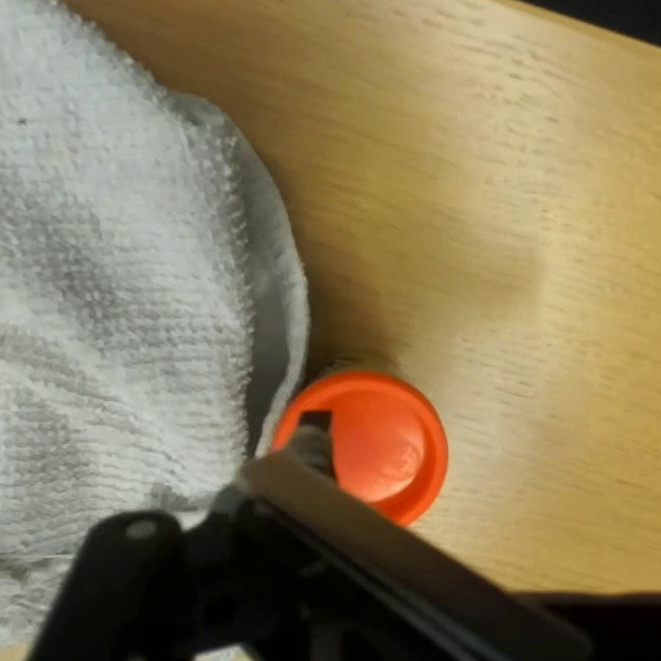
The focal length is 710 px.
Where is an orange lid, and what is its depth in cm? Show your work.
Location: (388, 439)
Opposite edges: (299, 395), (444, 477)
Size in the image = √((444 - 299)² + (477 - 395)²) = 167 px
Actual size ≈ 4.8 cm
Distance = focal length · actual size / size in the image = 710 · 4.8 / 167 = 20.4 cm
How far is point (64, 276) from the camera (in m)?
0.214
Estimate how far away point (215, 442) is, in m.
0.228
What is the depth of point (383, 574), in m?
0.088
